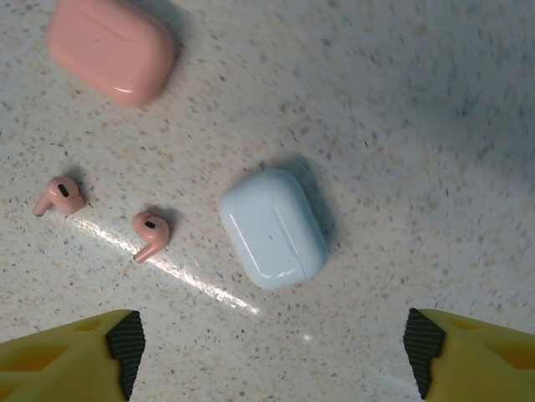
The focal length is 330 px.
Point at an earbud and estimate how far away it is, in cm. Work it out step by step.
Pixel: (62, 193)
Edges: (57, 177), (59, 209)
Span in the image = sqrt((59 - 57)^2 + (209 - 177)^2) = 32 px
Real span ≈ 1.8 cm
Distance = focal length * real span / span in the image = 330 * 1.8 / 32 = 18.6 cm
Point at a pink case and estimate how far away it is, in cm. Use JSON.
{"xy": [106, 42], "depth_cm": 15.0}
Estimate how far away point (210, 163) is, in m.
0.177
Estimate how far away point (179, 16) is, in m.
0.164
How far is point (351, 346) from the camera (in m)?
0.190
